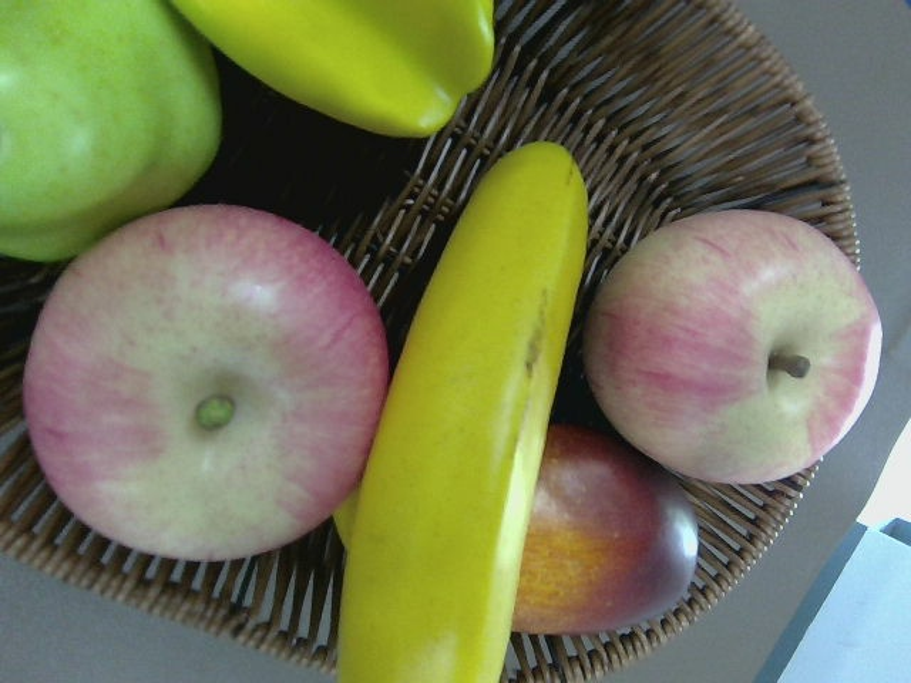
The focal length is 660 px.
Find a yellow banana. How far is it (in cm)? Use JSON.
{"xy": [447, 487], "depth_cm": 13.9}
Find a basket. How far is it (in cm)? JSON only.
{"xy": [681, 114], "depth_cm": 21.7}
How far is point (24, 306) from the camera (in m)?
0.183
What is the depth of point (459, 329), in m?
0.154
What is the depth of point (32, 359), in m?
0.134
